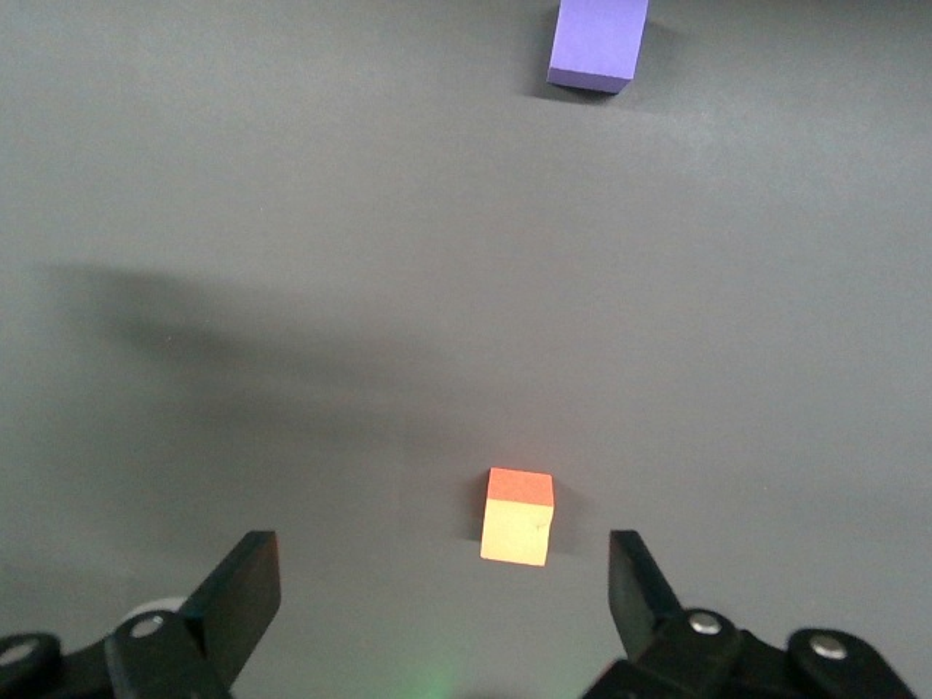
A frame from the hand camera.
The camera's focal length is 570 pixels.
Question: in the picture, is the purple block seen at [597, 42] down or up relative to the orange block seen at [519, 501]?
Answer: Up

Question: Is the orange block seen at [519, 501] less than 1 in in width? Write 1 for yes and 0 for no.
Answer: 0

